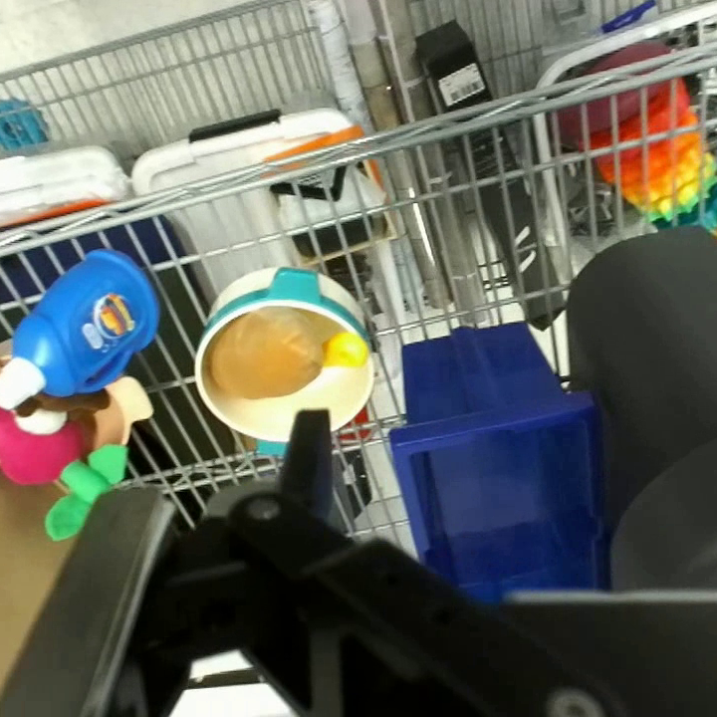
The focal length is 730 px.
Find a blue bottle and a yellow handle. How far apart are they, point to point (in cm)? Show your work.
Blue bottle: at (87, 330), depth ≈ 46.4 cm
Yellow handle: at (344, 347), depth ≈ 49.4 cm
Gap in the image plane ≈ 16.1 cm
Depth gap = 49.4 − 46.4 = 3.0 cm
Distance = √(gap in the image plane² + depth gap²) = √(16.1² + 3.0²) = 16.4 cm
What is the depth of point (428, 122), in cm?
50.0
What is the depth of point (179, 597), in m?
0.108
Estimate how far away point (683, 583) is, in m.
0.303
